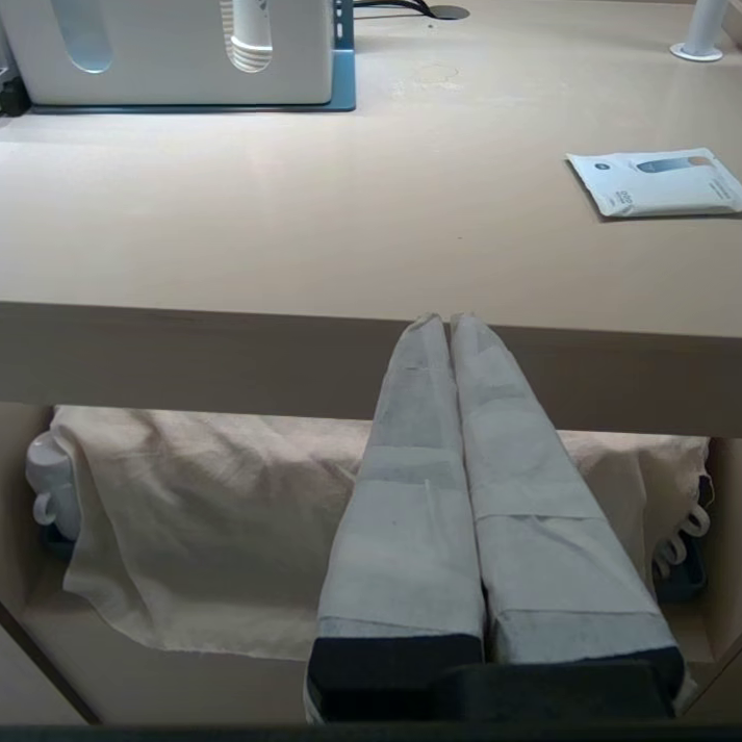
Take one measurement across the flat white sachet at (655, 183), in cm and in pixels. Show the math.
Physical size ≈ 12.3 cm
Edge pixels: (583, 185), (738, 181)
Size in the image = √((738 − 583)² + (185 − 181)²) = 155 px
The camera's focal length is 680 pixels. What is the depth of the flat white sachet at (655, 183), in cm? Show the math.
Depth = focal length × physical size ÷ size in the image = 680 × 12.3 ÷ 155 = 54.0 cm
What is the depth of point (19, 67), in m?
0.613
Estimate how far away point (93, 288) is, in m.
0.432
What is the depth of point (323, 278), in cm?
44.4
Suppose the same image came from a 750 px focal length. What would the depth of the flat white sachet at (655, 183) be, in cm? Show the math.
Depth = focal length × physical size ÷ size in the image = 750 × 12.3 ÷ 155 = 59.5 cm
